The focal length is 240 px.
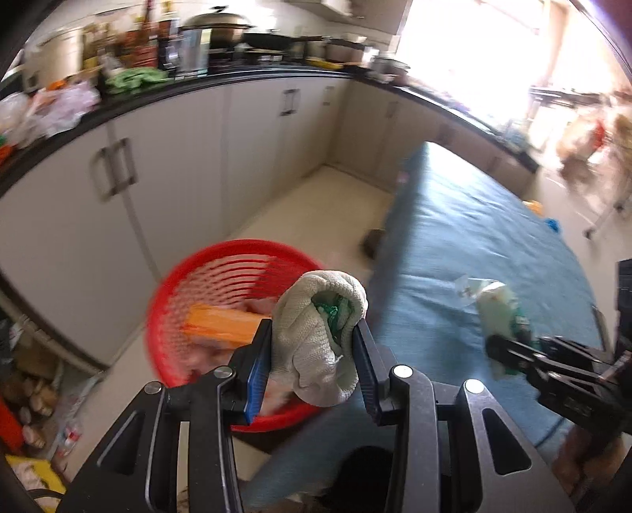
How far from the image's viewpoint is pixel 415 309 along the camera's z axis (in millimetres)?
183

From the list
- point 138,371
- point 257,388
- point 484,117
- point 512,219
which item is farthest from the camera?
point 484,117

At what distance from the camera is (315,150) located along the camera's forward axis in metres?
1.48

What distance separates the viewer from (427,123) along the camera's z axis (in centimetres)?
129.4

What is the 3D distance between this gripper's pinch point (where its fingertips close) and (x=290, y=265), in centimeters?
16.9

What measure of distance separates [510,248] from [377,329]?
1.063 ft

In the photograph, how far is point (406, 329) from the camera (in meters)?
0.17

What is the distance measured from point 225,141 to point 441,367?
855 mm

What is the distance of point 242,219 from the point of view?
1123 mm

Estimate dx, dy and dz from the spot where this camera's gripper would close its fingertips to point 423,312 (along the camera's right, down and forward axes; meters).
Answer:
(0.090, 0.007, 0.052)

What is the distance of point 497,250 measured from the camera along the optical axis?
0.29 m

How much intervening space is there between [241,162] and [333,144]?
106.1cm

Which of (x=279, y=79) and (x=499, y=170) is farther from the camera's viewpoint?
(x=499, y=170)

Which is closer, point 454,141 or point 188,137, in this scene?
point 188,137

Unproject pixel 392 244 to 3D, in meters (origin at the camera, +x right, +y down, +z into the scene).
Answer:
(0.094, -0.021, 0.282)

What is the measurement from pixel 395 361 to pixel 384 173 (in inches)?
71.36

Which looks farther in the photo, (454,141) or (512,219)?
(454,141)

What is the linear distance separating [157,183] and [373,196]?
142.2 centimetres

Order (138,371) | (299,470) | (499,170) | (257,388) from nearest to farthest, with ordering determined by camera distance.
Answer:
(257,388) → (299,470) → (138,371) → (499,170)

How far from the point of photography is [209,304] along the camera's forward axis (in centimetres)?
29.6

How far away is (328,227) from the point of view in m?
1.34

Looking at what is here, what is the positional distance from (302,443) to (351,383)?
79 mm

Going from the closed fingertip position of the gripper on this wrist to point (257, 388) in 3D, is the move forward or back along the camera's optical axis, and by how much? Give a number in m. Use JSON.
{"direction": "back", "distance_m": 0.053}

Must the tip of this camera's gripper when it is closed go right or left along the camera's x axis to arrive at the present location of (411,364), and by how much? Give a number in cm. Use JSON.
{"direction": "right", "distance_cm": 6.9}

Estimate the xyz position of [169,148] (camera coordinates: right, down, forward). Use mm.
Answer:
(-398, -311, 528)

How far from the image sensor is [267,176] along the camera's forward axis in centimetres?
111.7

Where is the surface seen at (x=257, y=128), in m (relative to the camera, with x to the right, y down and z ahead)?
(-0.224, -0.528, 0.833)
